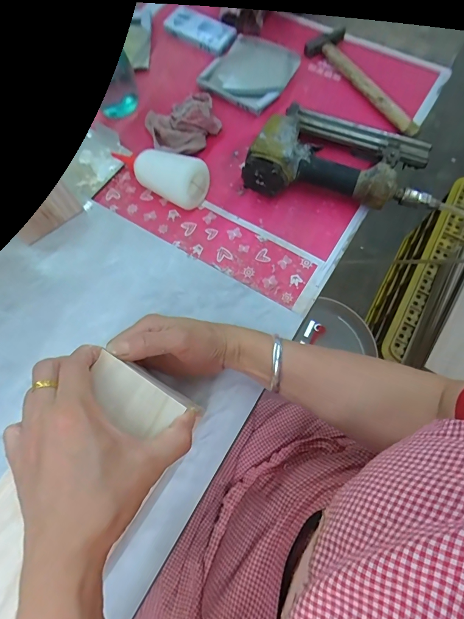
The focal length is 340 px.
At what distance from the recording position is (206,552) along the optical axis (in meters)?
0.42

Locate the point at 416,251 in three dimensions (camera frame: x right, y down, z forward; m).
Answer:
(0.513, -0.162, 0.953)

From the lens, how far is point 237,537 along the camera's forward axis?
38.7cm

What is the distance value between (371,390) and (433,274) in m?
0.69

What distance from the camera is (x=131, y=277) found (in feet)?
1.45

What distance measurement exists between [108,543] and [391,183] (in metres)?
0.46

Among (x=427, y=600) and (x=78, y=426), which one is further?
(x=78, y=426)

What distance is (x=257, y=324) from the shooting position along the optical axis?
420 millimetres

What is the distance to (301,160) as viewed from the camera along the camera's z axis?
45.2 cm

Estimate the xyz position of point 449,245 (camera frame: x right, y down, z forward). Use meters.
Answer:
(0.548, -0.160, 0.862)

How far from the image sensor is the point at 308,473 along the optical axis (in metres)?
0.39

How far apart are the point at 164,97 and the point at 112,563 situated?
0.64m

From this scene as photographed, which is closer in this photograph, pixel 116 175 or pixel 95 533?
pixel 95 533

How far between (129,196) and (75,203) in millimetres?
78

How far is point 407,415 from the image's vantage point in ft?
0.95

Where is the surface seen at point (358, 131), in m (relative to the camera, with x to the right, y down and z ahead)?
(0.182, -0.255, 0.492)

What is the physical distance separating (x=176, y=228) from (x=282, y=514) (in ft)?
1.24

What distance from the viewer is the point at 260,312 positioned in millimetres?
421

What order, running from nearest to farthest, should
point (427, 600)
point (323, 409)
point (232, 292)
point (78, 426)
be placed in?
1. point (427, 600)
2. point (78, 426)
3. point (323, 409)
4. point (232, 292)

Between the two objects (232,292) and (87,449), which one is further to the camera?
(232,292)

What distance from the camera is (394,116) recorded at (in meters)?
0.52

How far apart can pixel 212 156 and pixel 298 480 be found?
0.46m

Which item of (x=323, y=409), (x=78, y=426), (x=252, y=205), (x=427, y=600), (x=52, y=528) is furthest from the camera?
(x=252, y=205)
